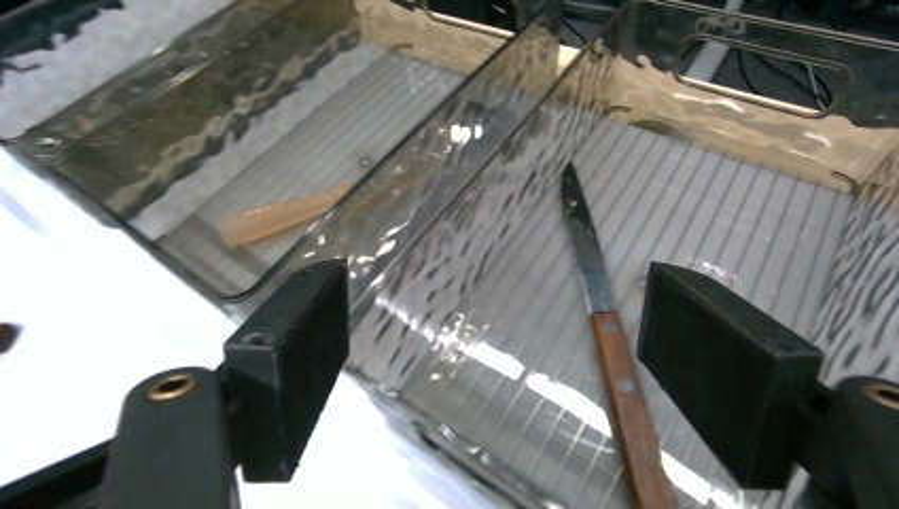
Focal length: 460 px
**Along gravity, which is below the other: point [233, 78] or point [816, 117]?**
point [816, 117]

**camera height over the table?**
21.4 centimetres

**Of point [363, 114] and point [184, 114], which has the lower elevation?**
point [363, 114]

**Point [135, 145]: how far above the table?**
5.8 centimetres

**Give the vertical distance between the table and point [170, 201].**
1.7 centimetres

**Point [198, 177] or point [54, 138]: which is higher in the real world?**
point [54, 138]

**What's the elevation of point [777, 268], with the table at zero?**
0.0 centimetres

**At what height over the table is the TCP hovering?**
11.7 centimetres

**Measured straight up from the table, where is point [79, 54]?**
3.8 centimetres

